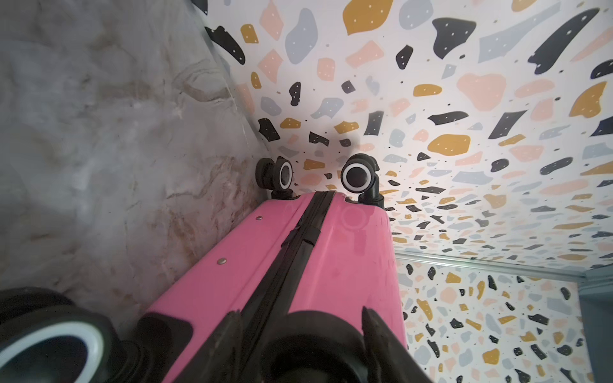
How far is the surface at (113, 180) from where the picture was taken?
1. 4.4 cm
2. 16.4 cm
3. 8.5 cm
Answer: 2
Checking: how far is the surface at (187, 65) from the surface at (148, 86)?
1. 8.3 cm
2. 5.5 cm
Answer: 2
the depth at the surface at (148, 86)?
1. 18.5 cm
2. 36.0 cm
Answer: 1
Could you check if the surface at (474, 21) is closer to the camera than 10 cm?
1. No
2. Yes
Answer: 1
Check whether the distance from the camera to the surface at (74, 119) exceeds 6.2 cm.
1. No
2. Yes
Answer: 2
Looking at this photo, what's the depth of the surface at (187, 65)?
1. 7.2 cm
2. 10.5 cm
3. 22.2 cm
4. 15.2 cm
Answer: 3
